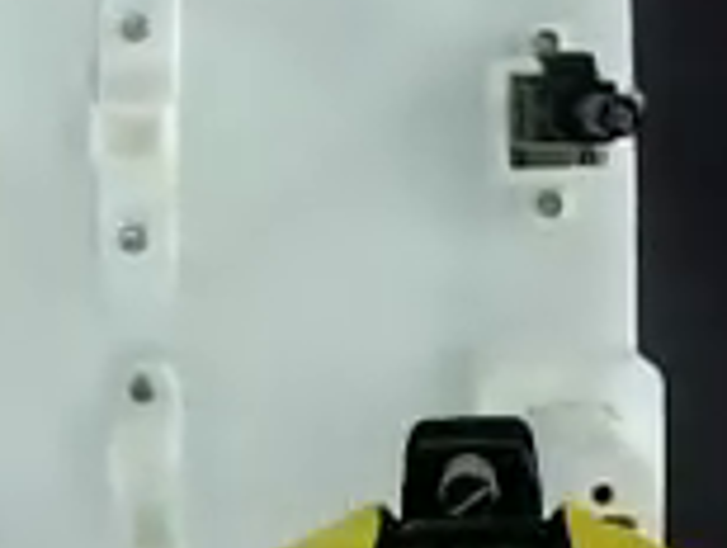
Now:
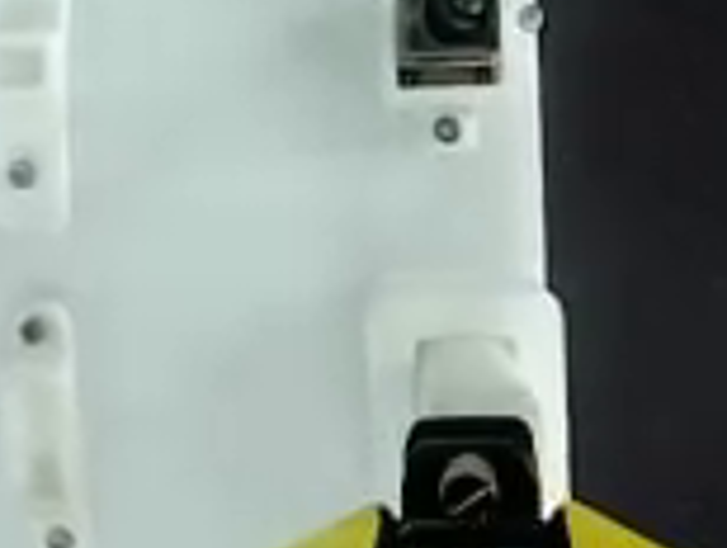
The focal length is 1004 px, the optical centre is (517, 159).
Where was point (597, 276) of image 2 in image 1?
[686, 337]
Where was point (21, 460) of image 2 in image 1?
[126, 512]
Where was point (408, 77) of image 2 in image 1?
[519, 160]
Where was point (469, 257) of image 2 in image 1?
[572, 326]
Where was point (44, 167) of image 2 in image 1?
[156, 232]
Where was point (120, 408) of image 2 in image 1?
[227, 463]
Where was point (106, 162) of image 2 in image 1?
[215, 228]
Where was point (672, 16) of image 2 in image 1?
out of view
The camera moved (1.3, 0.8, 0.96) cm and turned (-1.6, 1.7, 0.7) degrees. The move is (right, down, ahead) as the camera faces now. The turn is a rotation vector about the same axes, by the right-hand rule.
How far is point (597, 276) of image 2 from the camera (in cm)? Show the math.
In image 1: (686, 337)
Lens distortion: small
Corrected for the turn = (686, 337) rotated by (1.6, -1.7, -0.7) degrees = (657, 306)
Shift in x = 657 − 597 = 60 px
Pixels from centre = 657 − 517 = 140 px
Depth = (focal length × move right − pixels from centre × move ahead) / shift = (1004 × 1.3 − 140 × 0.96) / 60 = (1305.2 − 134.4) / 60 = 1170.8 / 60 = 19.5 cm
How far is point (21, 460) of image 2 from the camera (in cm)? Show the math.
In image 1: (126, 512)
Lens distortion: too large to triangulate
Depth by eye ≈ 17.0 cm
